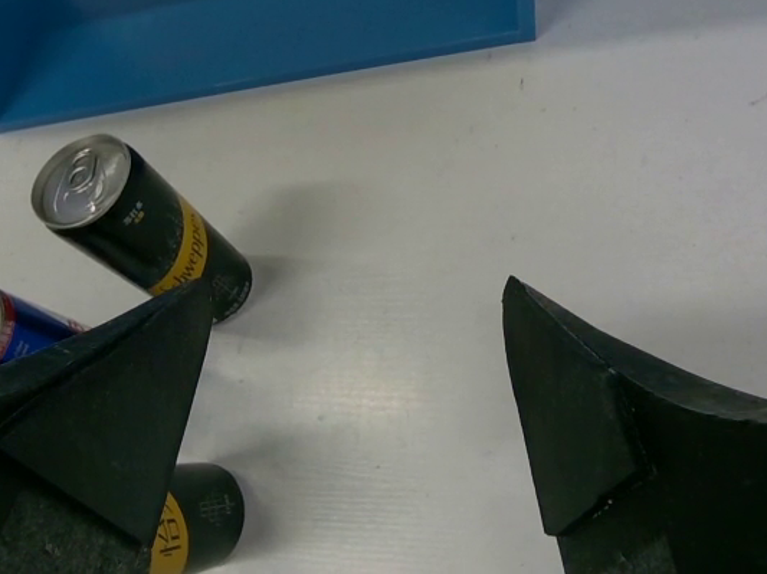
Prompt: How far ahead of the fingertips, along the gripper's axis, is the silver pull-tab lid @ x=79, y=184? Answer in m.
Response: 0.106m

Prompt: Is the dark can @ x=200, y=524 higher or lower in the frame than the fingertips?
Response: lower

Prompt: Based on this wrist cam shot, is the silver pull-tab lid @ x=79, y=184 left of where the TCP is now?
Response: yep

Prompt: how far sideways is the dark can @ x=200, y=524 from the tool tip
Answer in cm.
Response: 8.1cm to the left

